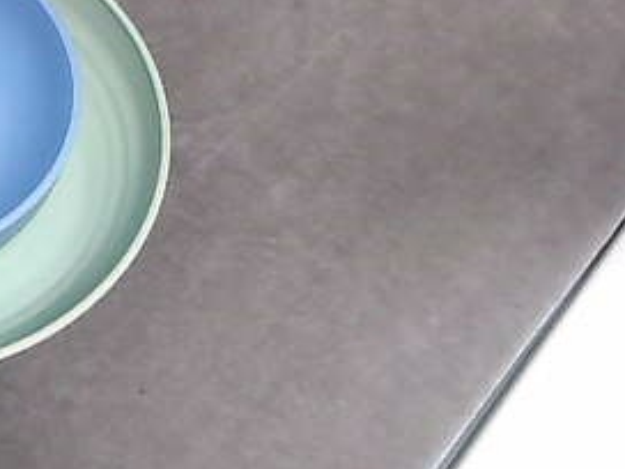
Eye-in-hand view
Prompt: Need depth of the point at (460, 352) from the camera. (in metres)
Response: about 0.411 metres

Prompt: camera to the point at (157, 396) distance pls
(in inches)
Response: about 14.7 inches

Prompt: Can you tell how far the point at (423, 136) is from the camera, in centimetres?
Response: about 45.8 centimetres

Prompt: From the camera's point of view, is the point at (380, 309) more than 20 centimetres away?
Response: yes

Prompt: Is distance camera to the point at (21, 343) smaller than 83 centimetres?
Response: yes

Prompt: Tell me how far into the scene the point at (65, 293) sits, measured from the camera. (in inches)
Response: about 14.6 inches

